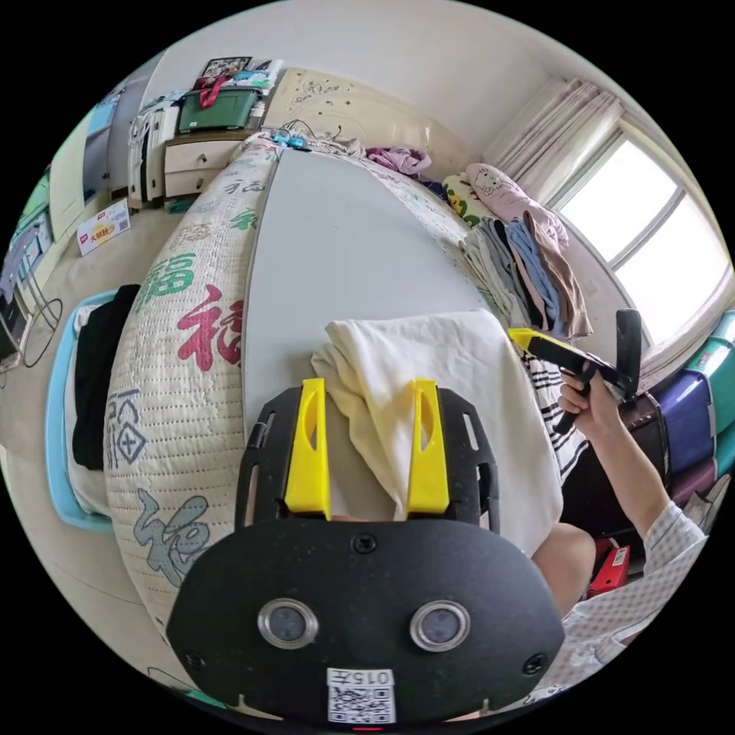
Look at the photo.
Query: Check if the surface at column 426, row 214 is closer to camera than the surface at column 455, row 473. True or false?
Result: False
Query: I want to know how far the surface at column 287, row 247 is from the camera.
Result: 266 mm
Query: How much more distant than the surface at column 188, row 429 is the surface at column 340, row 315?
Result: 109 mm
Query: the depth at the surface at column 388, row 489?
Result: 149 mm
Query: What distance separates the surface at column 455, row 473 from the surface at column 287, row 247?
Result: 331 mm
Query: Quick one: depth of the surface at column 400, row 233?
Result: 462 mm
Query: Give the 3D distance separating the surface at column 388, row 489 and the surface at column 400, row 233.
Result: 538 mm
